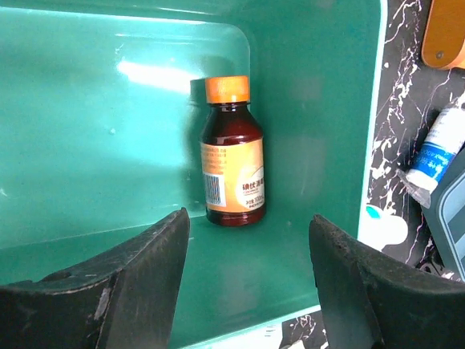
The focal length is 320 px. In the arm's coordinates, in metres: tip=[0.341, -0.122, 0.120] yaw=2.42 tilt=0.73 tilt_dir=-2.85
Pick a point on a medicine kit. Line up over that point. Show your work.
Medicine kit: pixel (233, 166)
Where the gripper would land: (202, 181)
Error right in the image ≈ 0.016 m
Error up in the image ≈ 0.012 m
Image right, in the arm's axes = (cos(yaw), sin(yaw)) = (cos(2.42), sin(2.42)) = (-0.751, 0.661)
Image up, in the arm's axes = (-sin(yaw), cos(yaw)) = (-0.661, -0.751)
Move = error right × image right + error up × image up = 0.016 × (-0.751, 0.661) + 0.012 × (-0.661, -0.751) = (-0.020, 0.002) m
Goal = tip + move = (0.341, -0.122) + (-0.020, 0.002) = (0.321, -0.120) m
Length of the move = √((-0.020)² + 0.002²) = 0.02010 m
Already lined up (within 0.02 m)? 0.02010 ≥ 0.02, so no
